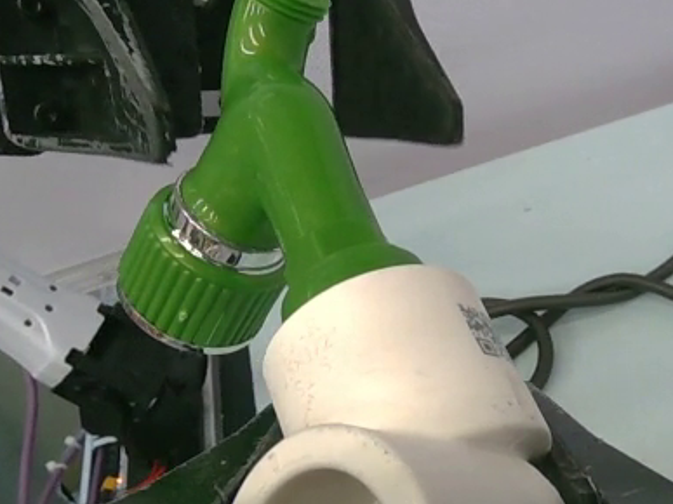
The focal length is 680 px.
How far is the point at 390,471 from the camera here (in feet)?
0.244

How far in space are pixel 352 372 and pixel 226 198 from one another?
67 millimetres

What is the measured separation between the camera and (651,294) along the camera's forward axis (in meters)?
0.595

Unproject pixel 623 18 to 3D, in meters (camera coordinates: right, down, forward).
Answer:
(0.331, -0.270, 0.775)

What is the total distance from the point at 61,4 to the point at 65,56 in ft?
0.045

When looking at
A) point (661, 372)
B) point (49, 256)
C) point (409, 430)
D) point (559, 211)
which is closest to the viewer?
point (409, 430)

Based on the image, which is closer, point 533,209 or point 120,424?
point 120,424

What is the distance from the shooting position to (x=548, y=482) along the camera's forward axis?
8.9cm

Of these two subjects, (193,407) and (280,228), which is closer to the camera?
(280,228)

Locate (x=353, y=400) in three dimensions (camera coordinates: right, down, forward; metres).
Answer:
(0.002, 0.020, 0.090)

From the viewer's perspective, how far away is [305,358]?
0.321 feet

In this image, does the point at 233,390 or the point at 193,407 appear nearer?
the point at 193,407

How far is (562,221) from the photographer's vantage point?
69.7 centimetres

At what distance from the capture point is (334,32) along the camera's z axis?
24.3cm

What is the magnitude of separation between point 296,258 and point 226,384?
57.7 cm

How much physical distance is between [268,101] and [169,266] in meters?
0.044

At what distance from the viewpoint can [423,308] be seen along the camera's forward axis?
98mm

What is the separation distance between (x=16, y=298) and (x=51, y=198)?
332 millimetres

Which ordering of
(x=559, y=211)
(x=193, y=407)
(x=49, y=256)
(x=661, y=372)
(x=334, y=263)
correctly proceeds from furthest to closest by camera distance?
(x=49, y=256) > (x=559, y=211) > (x=193, y=407) > (x=661, y=372) > (x=334, y=263)

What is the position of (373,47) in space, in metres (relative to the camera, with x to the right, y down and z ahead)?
(0.012, -0.065, 0.226)

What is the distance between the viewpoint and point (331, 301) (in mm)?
100

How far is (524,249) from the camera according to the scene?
0.685 m

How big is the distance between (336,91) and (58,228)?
68.5 cm
